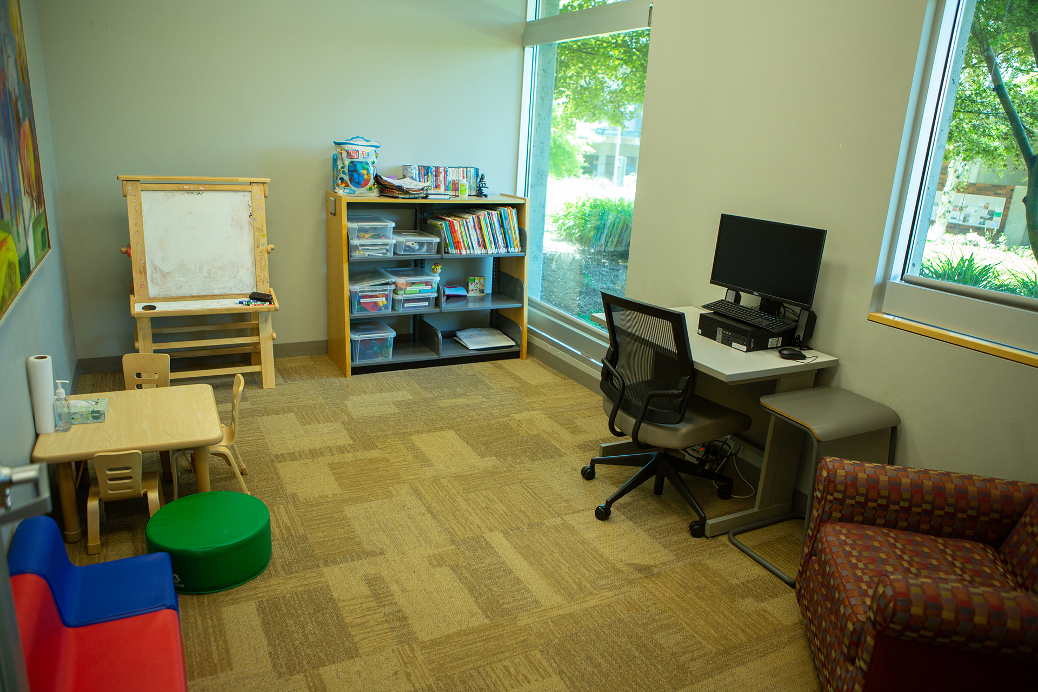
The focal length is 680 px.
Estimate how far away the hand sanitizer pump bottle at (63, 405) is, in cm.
261.3
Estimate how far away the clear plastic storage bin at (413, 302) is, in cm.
481.2
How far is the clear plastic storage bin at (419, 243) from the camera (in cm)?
471.9
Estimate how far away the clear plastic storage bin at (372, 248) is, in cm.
453.1
